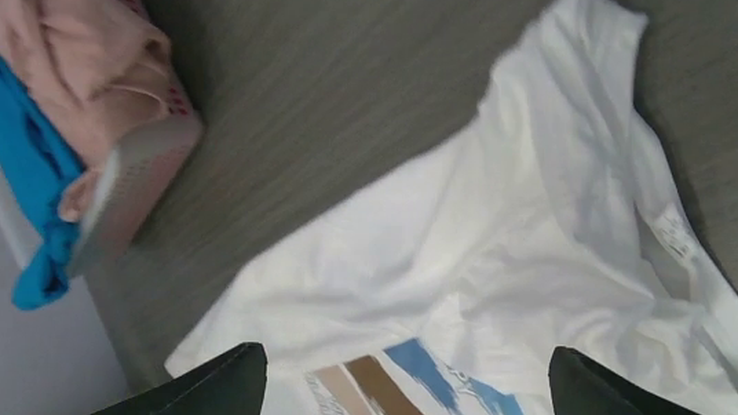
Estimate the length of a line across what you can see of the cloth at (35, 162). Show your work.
Actual span ≈ 18.5 cm
Opposite edges: (22, 84), (59, 296)
Span in the image = √((59 − 22)² + (296 − 84)²) = 215 px
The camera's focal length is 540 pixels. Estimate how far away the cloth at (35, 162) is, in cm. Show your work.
Distance = focal length × actual span / span in the image = 540 × 18.5 / 215 = 46.5 cm
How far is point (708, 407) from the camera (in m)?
0.262
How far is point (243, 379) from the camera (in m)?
0.129
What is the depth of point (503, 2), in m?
0.286
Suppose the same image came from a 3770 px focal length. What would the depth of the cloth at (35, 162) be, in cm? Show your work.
Distance = focal length × actual span / span in the image = 3770 × 18.5 / 215 = 324.4 cm
